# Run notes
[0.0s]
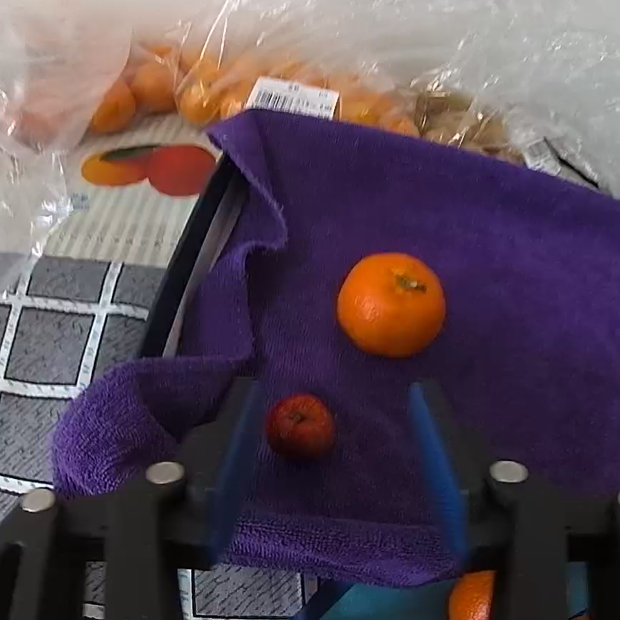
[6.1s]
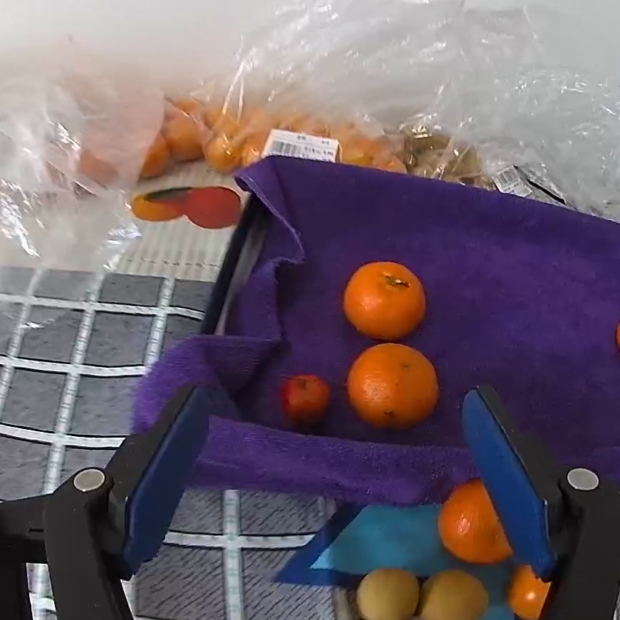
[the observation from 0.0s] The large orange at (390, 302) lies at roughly 6.2 inches from the camera.
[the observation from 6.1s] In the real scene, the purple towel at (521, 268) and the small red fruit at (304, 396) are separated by 7.7 inches, point to point.
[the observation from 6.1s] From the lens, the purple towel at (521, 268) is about 11.8 inches away.
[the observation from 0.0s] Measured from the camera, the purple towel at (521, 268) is 9.1 inches away.
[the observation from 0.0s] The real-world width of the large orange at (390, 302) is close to 1.7 inches.
